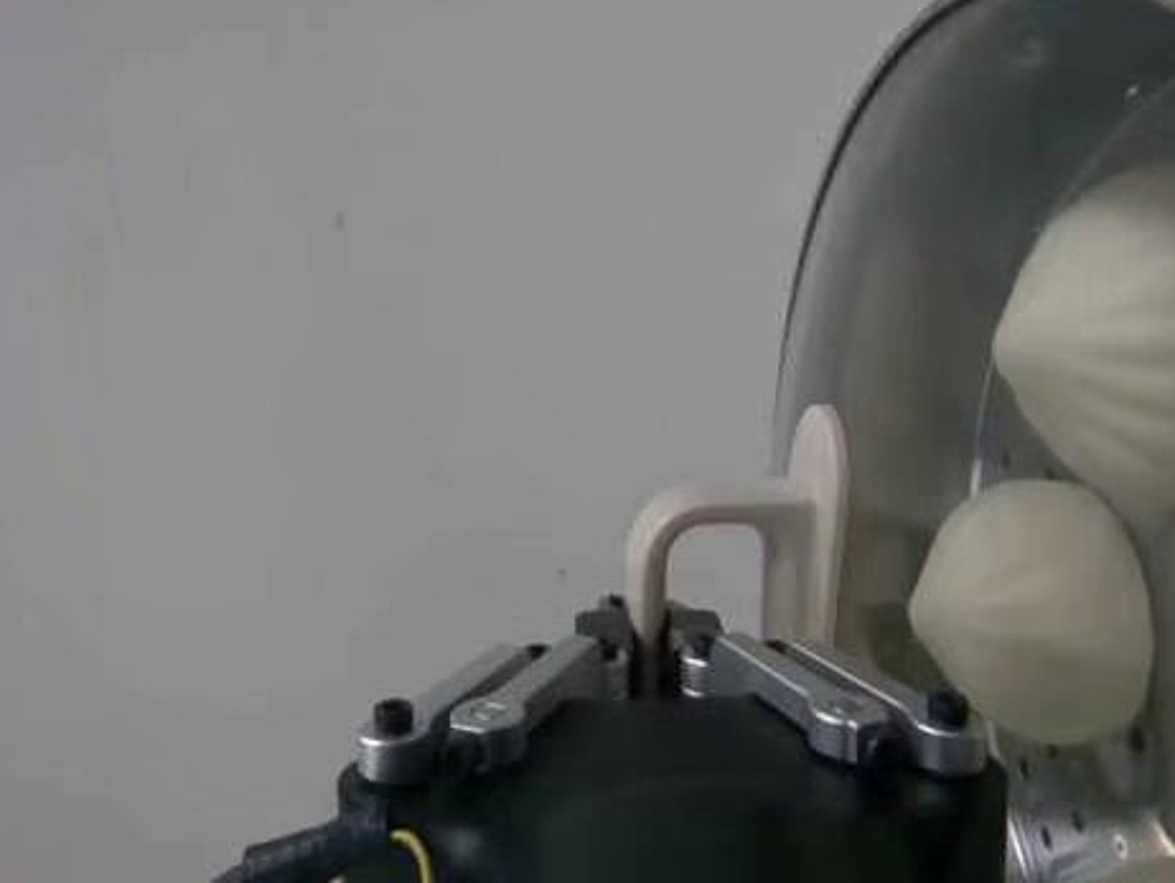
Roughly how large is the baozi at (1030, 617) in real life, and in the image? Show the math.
Actual size ≈ 7.3 cm
Opposite edges: (1030, 482), (1030, 736)
Size in the image = 736 − 482 = 254 px
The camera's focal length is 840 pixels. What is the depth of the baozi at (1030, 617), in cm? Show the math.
Depth = focal length × actual size / size in the image = 840 × 7.3 / 254 = 24.1 cm
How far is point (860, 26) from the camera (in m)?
0.518
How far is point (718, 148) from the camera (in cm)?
52.2
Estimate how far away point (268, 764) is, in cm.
55.6
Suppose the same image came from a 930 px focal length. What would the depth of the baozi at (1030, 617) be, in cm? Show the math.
Depth = focal length × actual size / size in the image = 930 × 7.3 / 254 = 26.7 cm
